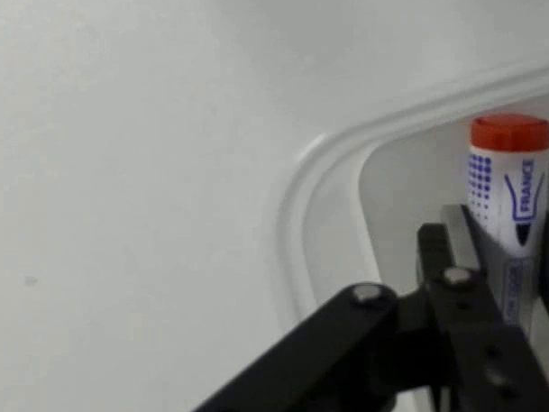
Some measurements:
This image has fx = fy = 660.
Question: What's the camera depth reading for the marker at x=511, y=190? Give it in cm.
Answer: 15

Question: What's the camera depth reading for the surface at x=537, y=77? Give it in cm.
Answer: 16

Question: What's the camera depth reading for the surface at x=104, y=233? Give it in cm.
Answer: 19

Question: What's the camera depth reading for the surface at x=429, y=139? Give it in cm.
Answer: 17

